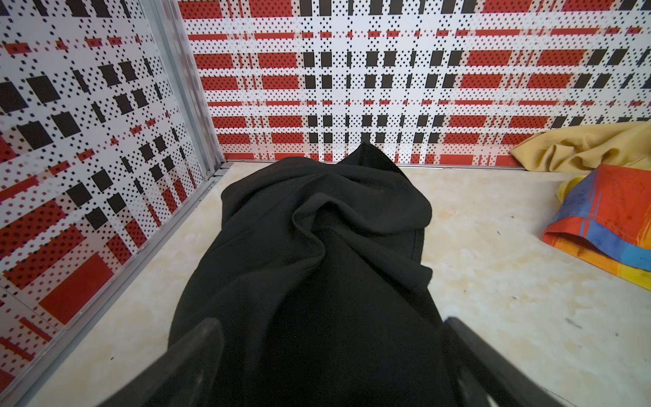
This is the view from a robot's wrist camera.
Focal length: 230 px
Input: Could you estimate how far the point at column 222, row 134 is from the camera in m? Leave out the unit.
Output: 0.487
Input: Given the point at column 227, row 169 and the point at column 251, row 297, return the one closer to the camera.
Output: point at column 251, row 297
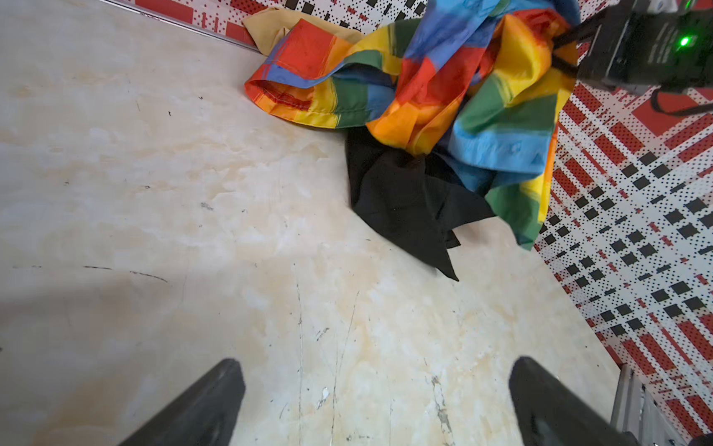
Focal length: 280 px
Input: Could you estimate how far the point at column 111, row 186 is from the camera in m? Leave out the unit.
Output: 0.237
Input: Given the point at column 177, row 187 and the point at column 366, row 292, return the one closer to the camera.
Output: point at column 177, row 187
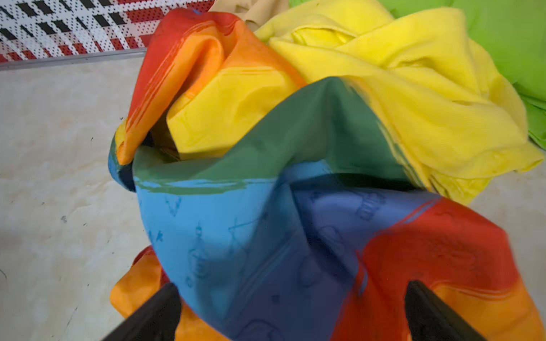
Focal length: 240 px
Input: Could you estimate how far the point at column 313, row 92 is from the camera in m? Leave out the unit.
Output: 0.108
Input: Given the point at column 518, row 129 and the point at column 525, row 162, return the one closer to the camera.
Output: point at column 518, row 129
